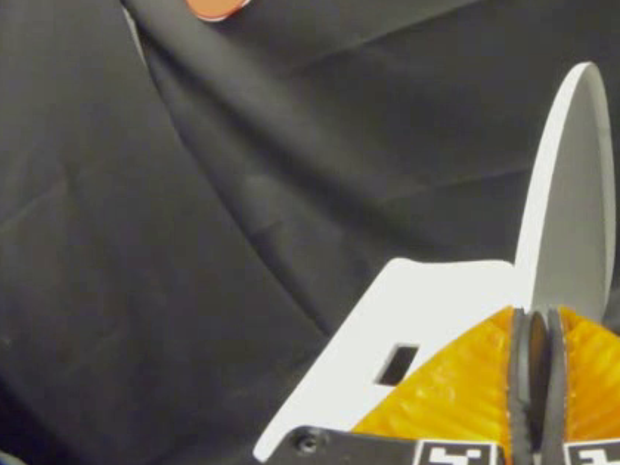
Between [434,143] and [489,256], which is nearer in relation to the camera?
[434,143]

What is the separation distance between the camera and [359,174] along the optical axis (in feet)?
3.794

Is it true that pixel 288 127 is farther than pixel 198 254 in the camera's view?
No

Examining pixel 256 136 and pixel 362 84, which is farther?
pixel 256 136

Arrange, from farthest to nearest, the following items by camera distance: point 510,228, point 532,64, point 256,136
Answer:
point 256,136, point 510,228, point 532,64

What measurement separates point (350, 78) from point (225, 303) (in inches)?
32.00

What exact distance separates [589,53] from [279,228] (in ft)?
3.233

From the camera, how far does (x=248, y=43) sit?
1080 mm

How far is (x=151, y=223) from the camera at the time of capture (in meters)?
1.311

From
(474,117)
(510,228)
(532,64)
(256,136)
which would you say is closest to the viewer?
(532,64)

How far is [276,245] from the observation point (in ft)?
4.647

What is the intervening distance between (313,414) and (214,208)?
988 millimetres

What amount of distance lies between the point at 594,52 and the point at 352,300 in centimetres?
103.4

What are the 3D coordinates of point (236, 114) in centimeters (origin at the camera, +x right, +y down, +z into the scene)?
(-20.6, -33.0, 122.0)

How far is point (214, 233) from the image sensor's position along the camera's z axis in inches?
53.46

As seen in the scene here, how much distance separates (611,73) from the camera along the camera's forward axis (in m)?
0.676

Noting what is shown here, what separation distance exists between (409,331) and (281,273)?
95.5 cm

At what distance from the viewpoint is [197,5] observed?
1.100 m

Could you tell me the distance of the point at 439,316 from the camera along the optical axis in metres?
0.495

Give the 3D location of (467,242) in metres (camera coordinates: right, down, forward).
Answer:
(0.382, 0.031, 1.129)

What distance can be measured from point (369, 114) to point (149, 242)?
764 mm

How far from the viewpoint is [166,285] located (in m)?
1.342

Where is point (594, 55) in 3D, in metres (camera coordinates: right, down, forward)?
(0.488, -0.357, 0.670)
